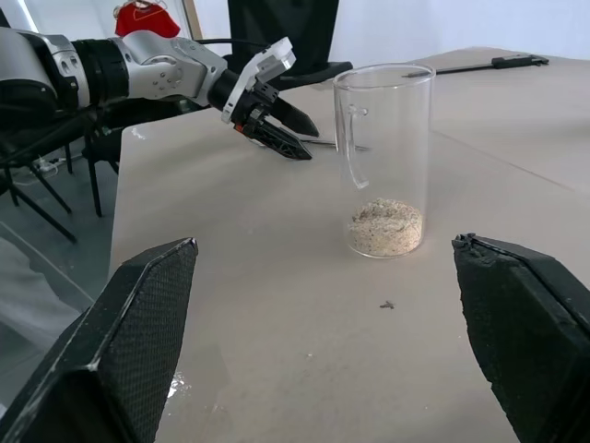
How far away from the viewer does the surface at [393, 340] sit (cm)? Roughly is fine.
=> Approximately 21 cm
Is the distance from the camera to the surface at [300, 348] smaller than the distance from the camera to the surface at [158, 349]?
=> No
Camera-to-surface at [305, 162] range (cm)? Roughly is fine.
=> Approximately 42 cm
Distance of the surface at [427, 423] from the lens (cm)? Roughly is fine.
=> Approximately 16 cm
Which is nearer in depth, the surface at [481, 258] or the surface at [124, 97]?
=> The surface at [481, 258]
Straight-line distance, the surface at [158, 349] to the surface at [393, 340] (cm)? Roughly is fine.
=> Approximately 17 cm
